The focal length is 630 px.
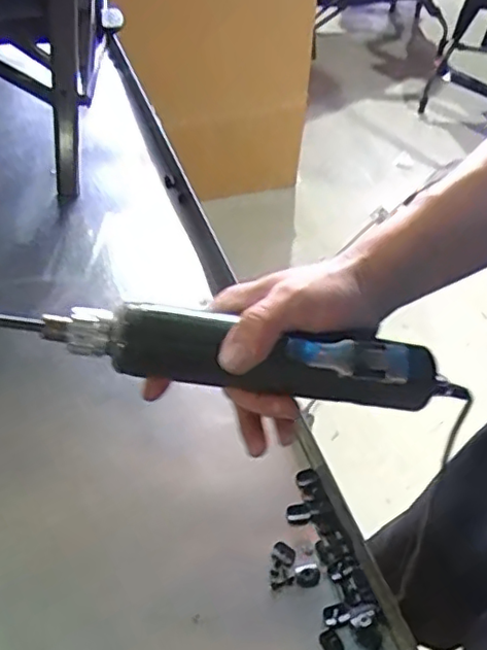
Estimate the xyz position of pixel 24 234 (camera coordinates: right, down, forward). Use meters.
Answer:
(-0.276, -0.113, 0.785)

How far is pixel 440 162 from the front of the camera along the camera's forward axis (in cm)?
234.9

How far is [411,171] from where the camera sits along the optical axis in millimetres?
2295

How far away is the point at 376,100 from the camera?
8.657ft

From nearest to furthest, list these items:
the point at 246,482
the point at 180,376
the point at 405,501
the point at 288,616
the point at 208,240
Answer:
the point at 180,376 → the point at 288,616 → the point at 246,482 → the point at 208,240 → the point at 405,501

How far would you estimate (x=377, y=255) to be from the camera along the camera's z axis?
362mm

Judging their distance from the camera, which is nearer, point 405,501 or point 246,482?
point 246,482

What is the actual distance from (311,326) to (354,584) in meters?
0.258

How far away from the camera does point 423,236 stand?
36.5 cm

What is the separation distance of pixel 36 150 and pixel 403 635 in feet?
2.527

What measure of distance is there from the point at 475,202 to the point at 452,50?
236.4 centimetres

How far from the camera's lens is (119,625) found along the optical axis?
474 millimetres

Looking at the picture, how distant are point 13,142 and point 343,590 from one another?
0.761 m

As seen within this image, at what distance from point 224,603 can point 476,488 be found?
25.7 centimetres

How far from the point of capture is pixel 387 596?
0.473 metres

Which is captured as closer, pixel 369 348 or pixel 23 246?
pixel 369 348

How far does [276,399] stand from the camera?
0.346 meters

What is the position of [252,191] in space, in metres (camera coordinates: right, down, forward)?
(0.029, -0.456, 2.181)

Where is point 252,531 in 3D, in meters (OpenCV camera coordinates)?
(0.007, 0.174, 0.524)

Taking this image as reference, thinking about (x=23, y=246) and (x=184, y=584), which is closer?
(x=184, y=584)

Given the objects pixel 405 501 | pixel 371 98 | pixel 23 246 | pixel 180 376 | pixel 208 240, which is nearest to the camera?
pixel 180 376

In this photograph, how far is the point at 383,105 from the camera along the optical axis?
8.561 feet

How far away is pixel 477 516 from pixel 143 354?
1.307 ft
